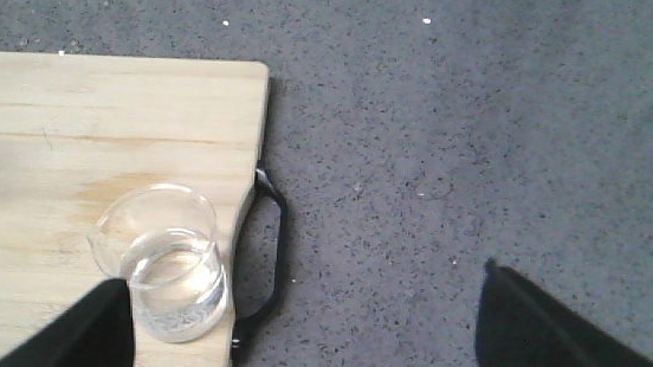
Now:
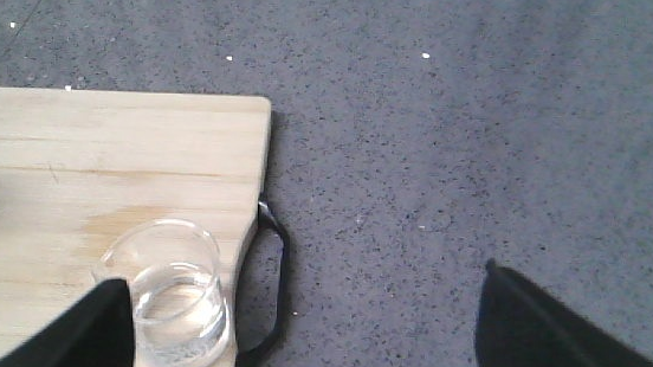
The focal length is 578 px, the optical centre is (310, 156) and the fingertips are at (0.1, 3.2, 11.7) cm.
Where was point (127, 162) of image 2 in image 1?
[122, 129]
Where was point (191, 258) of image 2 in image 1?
[189, 225]
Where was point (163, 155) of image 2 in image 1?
[159, 121]
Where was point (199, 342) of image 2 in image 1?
[197, 308]
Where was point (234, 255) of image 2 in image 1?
[232, 222]
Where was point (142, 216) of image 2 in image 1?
[138, 182]
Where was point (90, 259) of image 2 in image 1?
[85, 226]
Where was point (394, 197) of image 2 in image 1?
[393, 164]
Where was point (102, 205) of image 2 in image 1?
[97, 171]
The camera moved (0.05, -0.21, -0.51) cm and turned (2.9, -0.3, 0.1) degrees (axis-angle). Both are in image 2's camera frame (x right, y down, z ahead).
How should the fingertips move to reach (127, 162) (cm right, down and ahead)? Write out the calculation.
Match in image 1: (122, 129)
Lens distortion: small
With the camera's turn undone = (122, 129) rotated by (-2.9, 0.3, -0.1) degrees = (126, 159)
Parallax in y = 159 - 162 = -3 px, too small to triangulate
Depth ≈ 35.5 cm
Right of the camera = (x - centre x) × depth / focal length = (127 - 310) × 35.5 / 578 = -11.2 cm
Down from the camera = (y - centre y) × depth / focal length = (162 - 156) × 35.5 / 578 = 0.4 cm
From the fingertips = (right, down, depth) - fingertips = (-11.2, 0.4, 35.5) - (0.1, 3.2, 11.7) = (-11.3, -2.8, 23.8) cm
Between the fingers? no
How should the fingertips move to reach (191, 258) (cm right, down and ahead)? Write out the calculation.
Match in image 1: (189, 225)
Lens distortion: small
With the camera's turn undone = (189, 225) rotated by (-2.9, 0.3, -0.1) degrees = (191, 255)
Parallax in y = 255 - 258 = -3 px, too small to triangulate
Depth ≈ 27.6 cm
Right of the camera = (x - centre x) × depth / focal length = (191 - 310) × 27.6 / 578 = -5.7 cm
Down from the camera = (y - centre y) × depth / focal length = (258 - 156) × 27.6 / 578 = 4.9 cm
From the fingertips = (right, down, depth) - fingertips = (-5.7, 4.9, 27.6) - (0.1, 3.2, 11.7) = (-5.8, 1.7, 15.9) cm
Between the fingers? no
